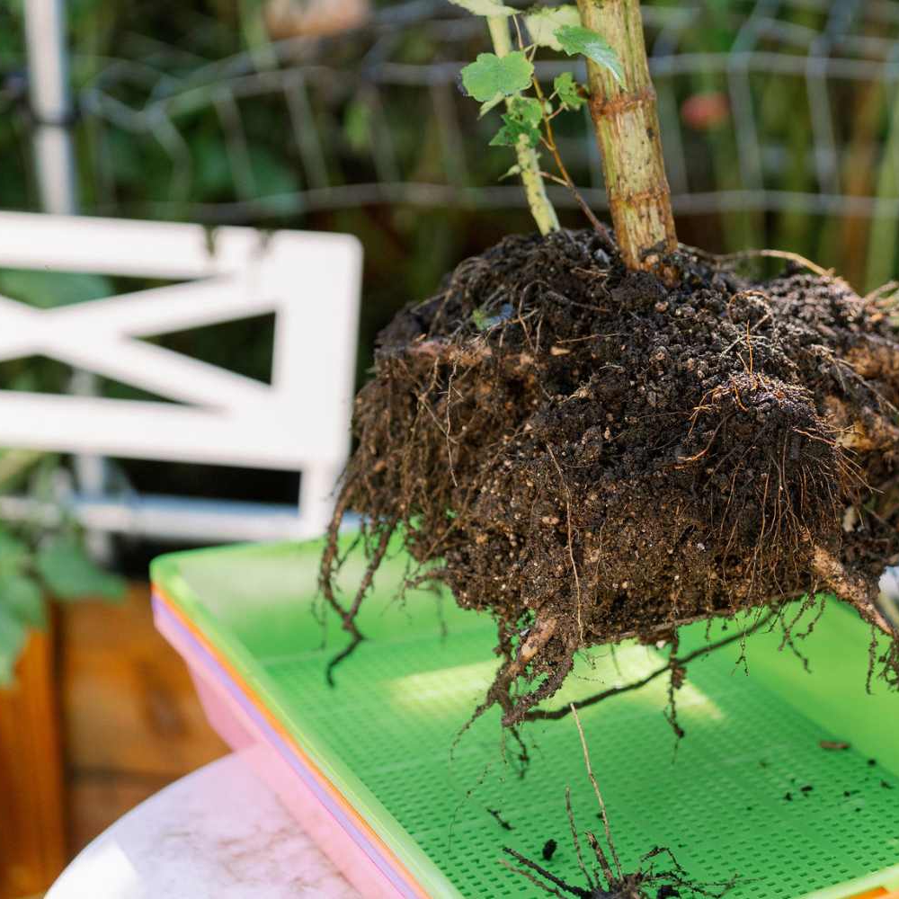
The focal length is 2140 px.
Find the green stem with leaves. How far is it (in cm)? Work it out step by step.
Pixel: (525, 144)
Edges: (494, 16), (547, 233)
Span in the image = √((547 - 494)² + (233 - 16)²) = 223 px
True span ≈ 8.5 cm
Distance = focal length · true span / span in the image = 2140 · 8.5 / 223 = 81.6 cm
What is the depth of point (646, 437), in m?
0.74
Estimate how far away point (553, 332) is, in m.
0.78
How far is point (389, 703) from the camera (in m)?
0.89
